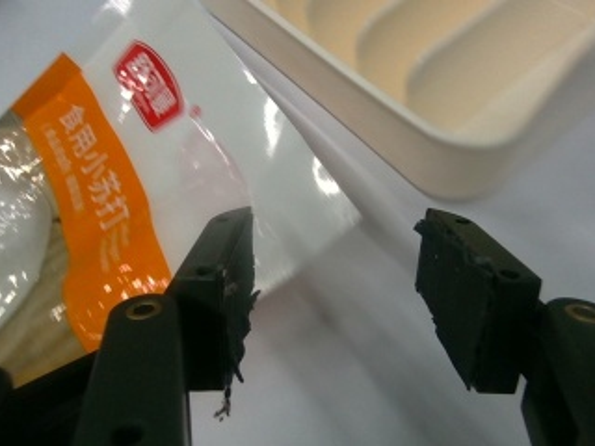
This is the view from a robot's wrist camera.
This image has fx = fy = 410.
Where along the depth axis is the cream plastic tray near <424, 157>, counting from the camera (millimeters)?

Looks like 146 millimeters.

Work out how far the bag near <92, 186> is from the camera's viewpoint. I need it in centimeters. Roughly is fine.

About 17 centimeters from the camera.

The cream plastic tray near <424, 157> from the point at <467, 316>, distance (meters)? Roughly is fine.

Straight line: 0.08 meters.

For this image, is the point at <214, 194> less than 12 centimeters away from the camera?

nope

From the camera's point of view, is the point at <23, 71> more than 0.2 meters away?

yep

